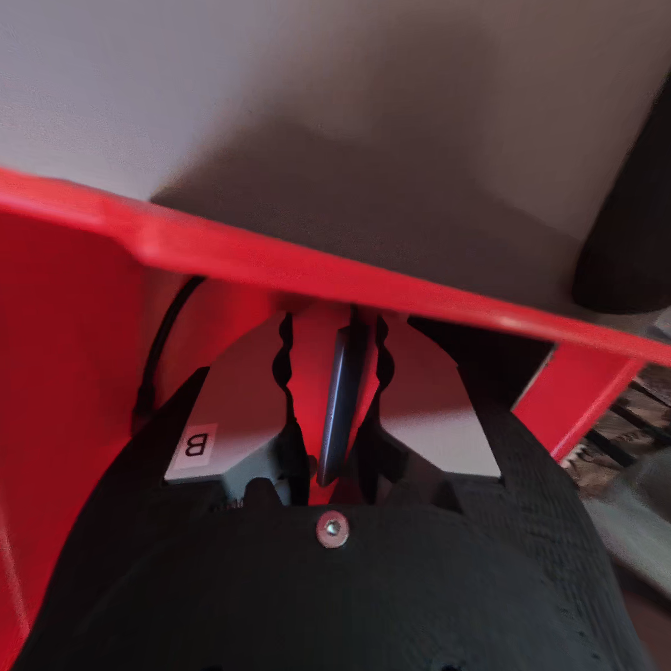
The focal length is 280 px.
proximity winner the spot at pixel (376, 528) vs the spot at pixel (9, 33) - the spot at pixel (376, 528)
proximity winner the spot at pixel (588, 396) vs the spot at pixel (27, 562) - the spot at pixel (27, 562)
proximity winner the spot at pixel (321, 114) vs the spot at pixel (4, 349) - the spot at pixel (4, 349)
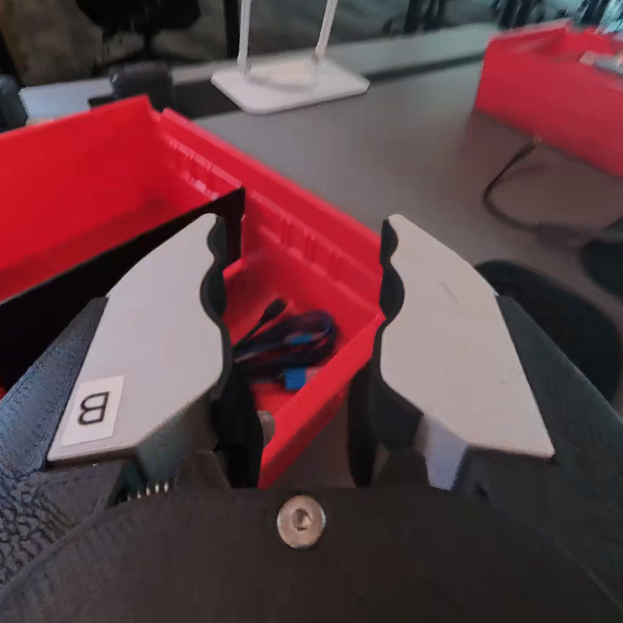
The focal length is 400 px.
proximity winner the spot at pixel (429, 249) vs the spot at pixel (194, 90) - the spot at pixel (429, 249)
proximity winner the spot at pixel (445, 289) vs the spot at pixel (133, 133) - the spot at pixel (445, 289)
proximity winner the spot at pixel (117, 354) vs the spot at pixel (99, 202) - the spot at pixel (117, 354)
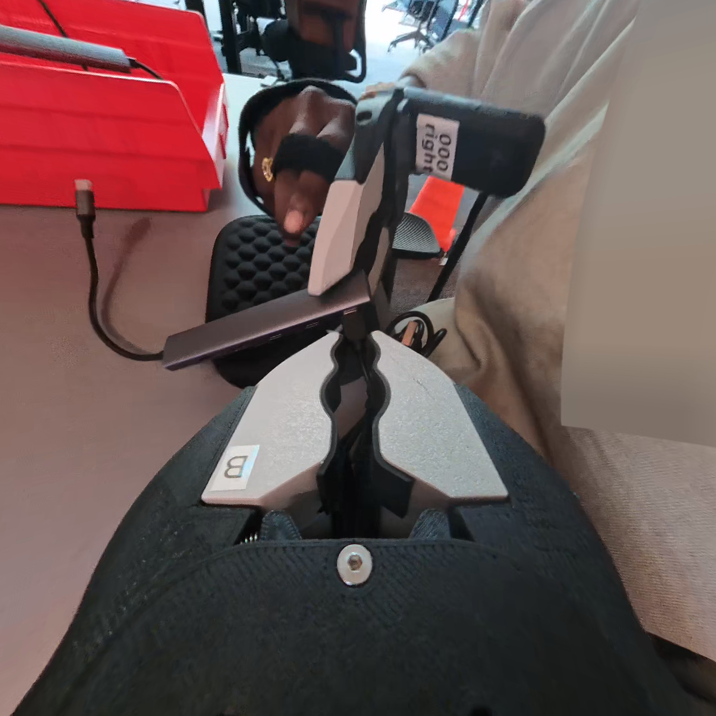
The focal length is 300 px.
proximity winner the spot at pixel (663, 534) vs the spot at pixel (157, 101) - the spot at pixel (663, 534)
proximity winner the spot at pixel (423, 497) vs the spot at pixel (277, 333) - the spot at pixel (423, 497)
proximity winner the spot at pixel (260, 425) vs the spot at pixel (633, 571) - the spot at pixel (260, 425)
